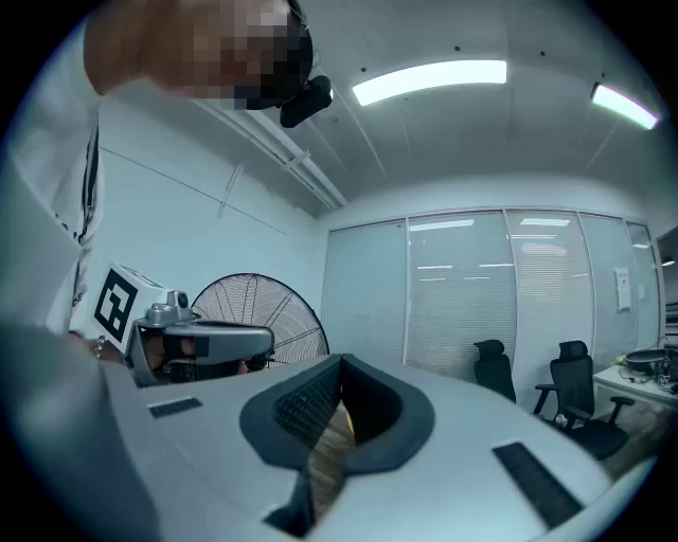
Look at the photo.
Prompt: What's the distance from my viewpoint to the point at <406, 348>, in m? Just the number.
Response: 1.5

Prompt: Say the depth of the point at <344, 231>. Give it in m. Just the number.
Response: 2.1

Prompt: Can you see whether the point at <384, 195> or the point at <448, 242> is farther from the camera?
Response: point at <384, 195>

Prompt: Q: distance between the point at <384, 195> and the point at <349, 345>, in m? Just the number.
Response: 1.9

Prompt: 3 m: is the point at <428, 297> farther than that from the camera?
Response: no

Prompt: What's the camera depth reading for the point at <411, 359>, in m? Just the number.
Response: 1.4

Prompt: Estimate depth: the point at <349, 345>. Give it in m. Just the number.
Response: 1.8

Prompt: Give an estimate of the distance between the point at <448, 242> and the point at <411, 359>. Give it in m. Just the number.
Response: 1.2

